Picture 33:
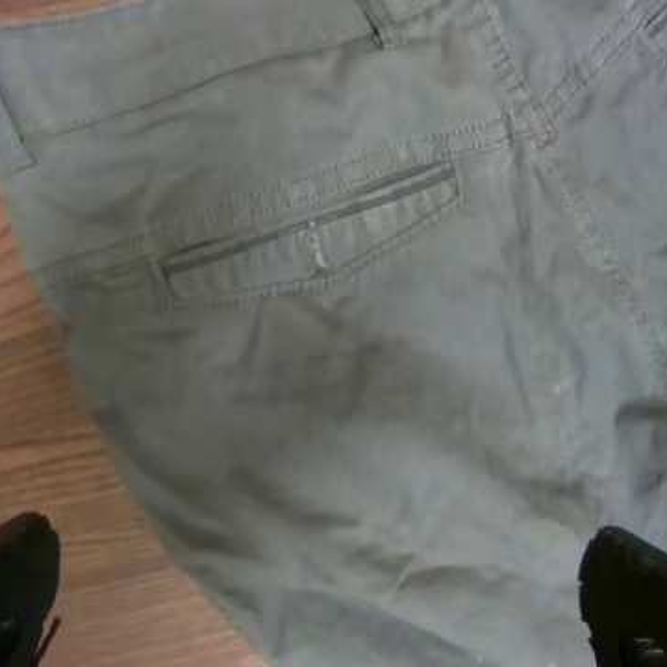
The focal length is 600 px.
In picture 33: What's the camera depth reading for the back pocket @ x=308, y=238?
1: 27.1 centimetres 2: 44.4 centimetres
1

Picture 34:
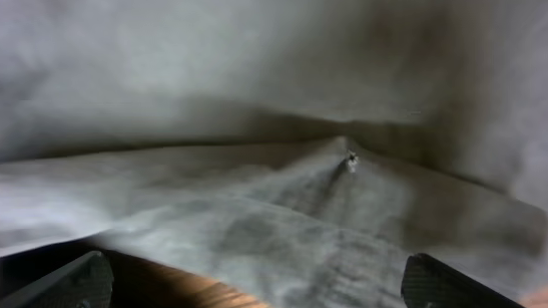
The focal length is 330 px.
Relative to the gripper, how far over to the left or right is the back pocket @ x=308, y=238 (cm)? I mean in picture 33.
0.7 centimetres left

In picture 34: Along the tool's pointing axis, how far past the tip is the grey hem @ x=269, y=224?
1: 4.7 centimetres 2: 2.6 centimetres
1

